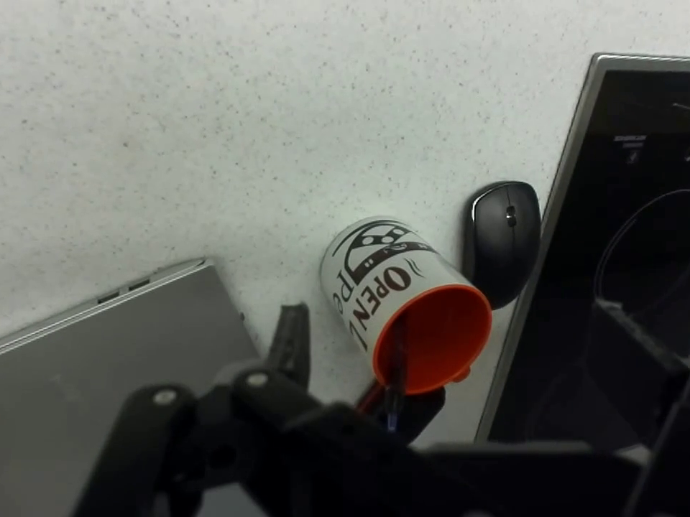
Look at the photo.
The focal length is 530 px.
What's the grasp width for the cup at <392, 282>, in centimeters? Leave out the unit.

7.7

How long is the cup at <392, 282> from one end to the other, in centimeters? Leave out the unit.

12.5

